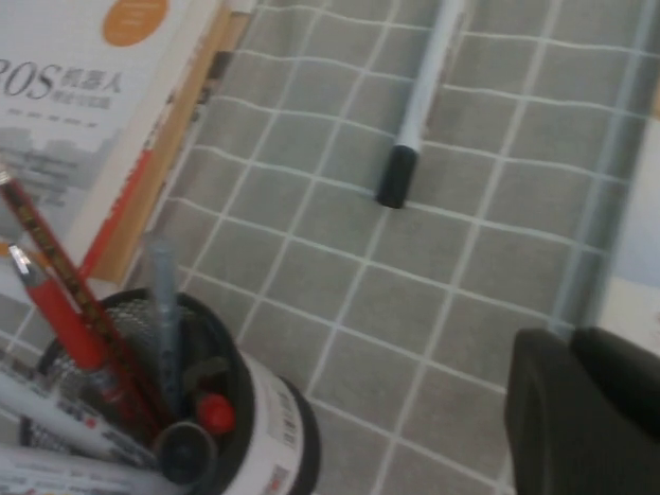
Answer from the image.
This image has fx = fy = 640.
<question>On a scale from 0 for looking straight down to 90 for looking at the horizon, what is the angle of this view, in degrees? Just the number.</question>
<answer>32</answer>
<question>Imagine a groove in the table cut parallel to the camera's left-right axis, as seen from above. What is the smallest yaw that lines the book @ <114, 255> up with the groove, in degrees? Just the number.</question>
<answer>72</answer>
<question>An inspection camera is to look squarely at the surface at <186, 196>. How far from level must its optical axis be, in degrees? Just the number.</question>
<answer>90</answer>
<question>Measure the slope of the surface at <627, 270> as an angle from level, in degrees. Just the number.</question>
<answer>1</answer>
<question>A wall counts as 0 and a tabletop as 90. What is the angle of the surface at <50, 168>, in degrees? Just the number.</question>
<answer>89</answer>
